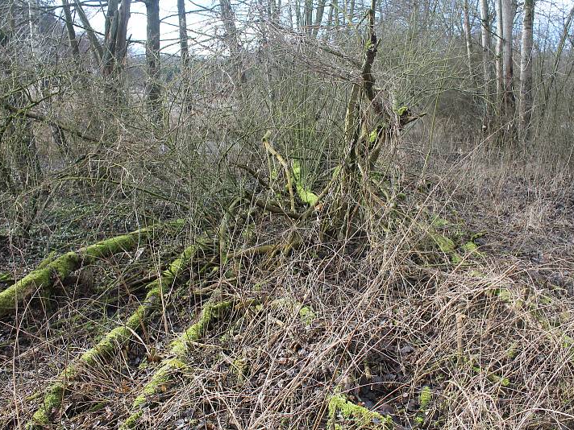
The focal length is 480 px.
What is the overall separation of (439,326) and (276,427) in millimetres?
1475

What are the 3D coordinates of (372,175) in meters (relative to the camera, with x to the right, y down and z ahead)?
(0.86, -0.39, 4.84)

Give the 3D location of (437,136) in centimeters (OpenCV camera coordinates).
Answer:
(400, -209, 1282)

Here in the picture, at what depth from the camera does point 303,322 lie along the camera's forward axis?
376 cm

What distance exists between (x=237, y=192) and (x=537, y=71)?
321 inches

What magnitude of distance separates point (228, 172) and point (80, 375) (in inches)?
103

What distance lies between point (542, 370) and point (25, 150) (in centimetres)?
589

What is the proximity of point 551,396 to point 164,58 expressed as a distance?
557 cm

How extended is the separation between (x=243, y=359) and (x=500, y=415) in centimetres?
172

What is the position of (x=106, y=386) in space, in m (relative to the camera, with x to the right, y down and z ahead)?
(-1.26, 1.20, 3.39)

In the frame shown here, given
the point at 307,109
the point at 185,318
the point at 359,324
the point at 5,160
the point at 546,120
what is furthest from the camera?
the point at 546,120

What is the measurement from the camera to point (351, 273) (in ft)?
14.5

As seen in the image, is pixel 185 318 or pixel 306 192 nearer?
pixel 185 318

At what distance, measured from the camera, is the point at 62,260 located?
4.91 meters

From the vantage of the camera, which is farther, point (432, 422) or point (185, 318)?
point (185, 318)

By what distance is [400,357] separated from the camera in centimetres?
354

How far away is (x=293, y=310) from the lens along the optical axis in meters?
3.80

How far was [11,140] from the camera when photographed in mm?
5747

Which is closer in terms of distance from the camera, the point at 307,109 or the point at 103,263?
the point at 103,263

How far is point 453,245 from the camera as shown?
16.8 feet

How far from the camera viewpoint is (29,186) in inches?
218

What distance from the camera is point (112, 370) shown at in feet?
11.5

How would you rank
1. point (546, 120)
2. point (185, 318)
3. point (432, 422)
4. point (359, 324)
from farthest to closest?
1. point (546, 120)
2. point (185, 318)
3. point (359, 324)
4. point (432, 422)
